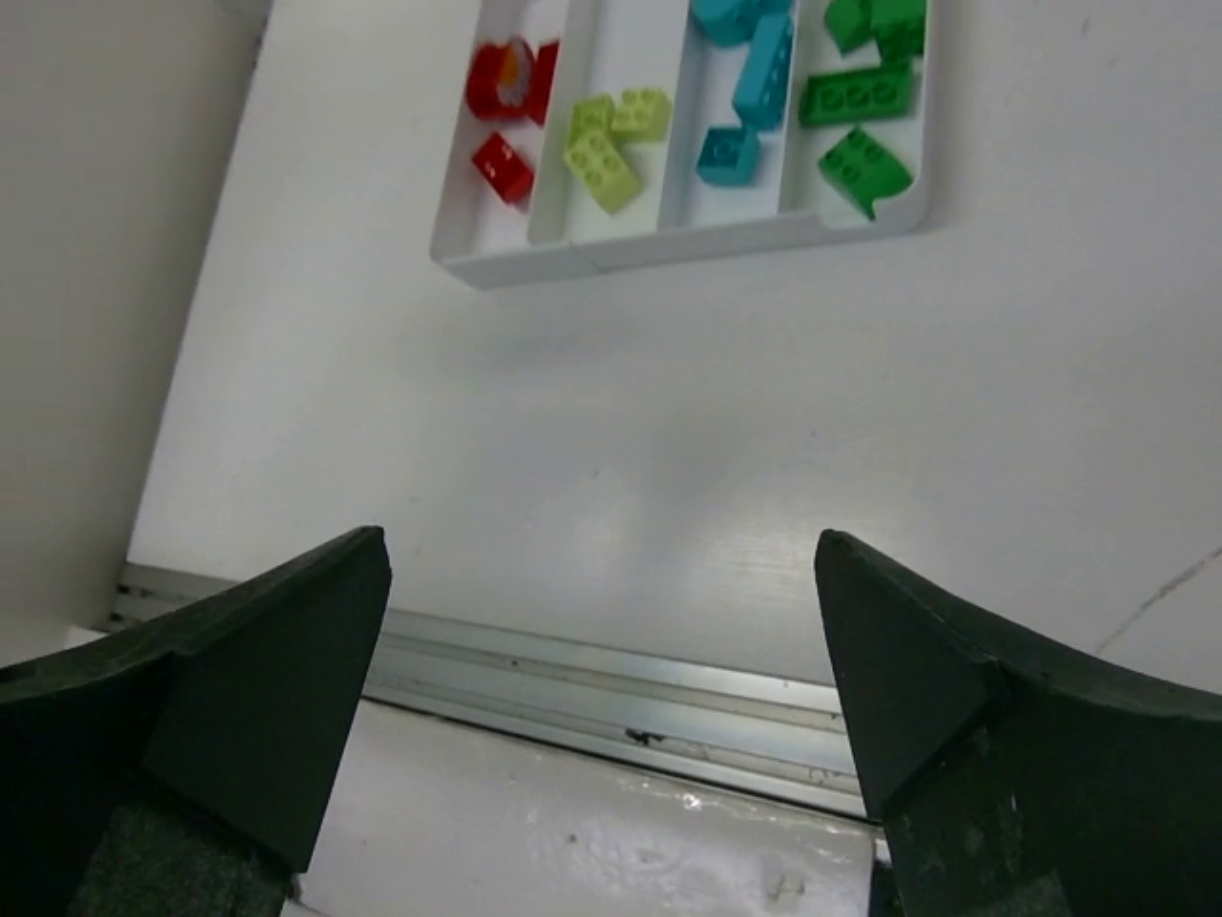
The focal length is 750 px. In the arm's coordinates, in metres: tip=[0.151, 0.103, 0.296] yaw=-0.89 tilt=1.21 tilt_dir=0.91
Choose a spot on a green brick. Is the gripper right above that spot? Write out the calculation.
Green brick: pixel (860, 167)
Where the gripper would land: (900, 624)
Gap right in the picture ≈ 0.005 m, ignoring height (the point only appears left of the landing spot because of the viewpoint)
Gap up in the picture ≈ 0.257 m
Picture right, in the arm's axes = (cos(yaw), sin(yaw)) = (cos(-0.89), sin(-0.89)) = (0.629, -0.777)
Picture up, in the arm's axes = (-sin(yaw), cos(yaw)) = (0.777, 0.629)
Move = gap right * picture right + gap up * picture up = 0.005 * (0.629, -0.777) + 0.257 * (0.777, 0.629) = (0.203, 0.158) m
Goal = tip + move = (0.151, 0.103) + (0.203, 0.158) = (0.354, 0.261) m
Length of the move = sqrt(0.203^2 + 0.158^2) = 0.257 m
Lined up (within 0.02 m)? 0.257 >= 0.02, so no
